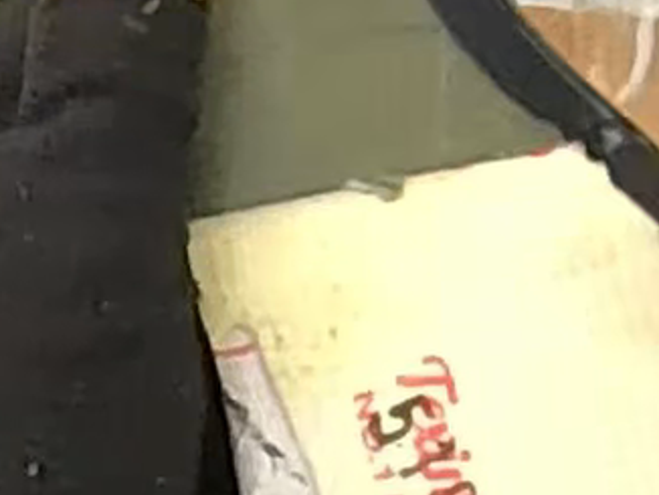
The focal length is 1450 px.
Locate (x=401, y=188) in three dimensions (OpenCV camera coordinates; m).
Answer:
(0.010, -0.008, 0.200)

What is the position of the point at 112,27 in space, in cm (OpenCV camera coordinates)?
(-2.8, -2.8, 18.4)

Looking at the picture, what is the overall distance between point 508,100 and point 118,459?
71 millimetres

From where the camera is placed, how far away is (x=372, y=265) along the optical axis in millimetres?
200

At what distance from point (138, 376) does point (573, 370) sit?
0.194 feet

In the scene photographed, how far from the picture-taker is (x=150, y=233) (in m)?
0.191

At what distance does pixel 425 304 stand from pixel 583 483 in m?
0.033

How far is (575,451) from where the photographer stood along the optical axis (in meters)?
0.201

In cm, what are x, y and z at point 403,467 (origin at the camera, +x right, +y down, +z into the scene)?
(1.0, 3.1, 20.4)

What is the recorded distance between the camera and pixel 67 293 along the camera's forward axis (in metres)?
0.184

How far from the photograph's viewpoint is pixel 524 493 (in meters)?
0.203

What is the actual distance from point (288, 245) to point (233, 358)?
0.060 feet

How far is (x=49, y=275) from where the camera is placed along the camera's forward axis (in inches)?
7.21

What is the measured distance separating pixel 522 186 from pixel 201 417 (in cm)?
5.4

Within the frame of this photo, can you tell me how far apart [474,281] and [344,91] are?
3.2 centimetres

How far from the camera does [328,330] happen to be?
0.201 metres

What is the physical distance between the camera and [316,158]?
0.200m

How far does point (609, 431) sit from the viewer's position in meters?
0.201
